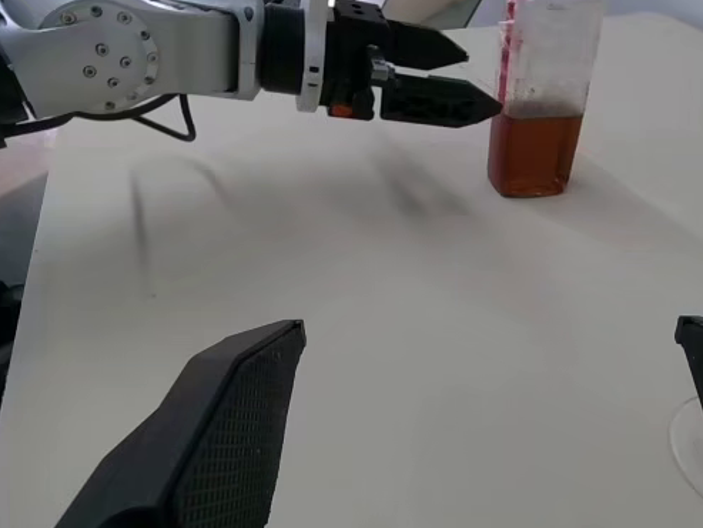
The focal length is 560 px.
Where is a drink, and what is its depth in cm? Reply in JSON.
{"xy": [531, 151], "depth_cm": 37.1}
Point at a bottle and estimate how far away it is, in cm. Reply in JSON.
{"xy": [552, 26], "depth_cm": 32.2}
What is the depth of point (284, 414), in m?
0.09
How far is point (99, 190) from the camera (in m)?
0.38
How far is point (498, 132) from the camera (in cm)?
36.5
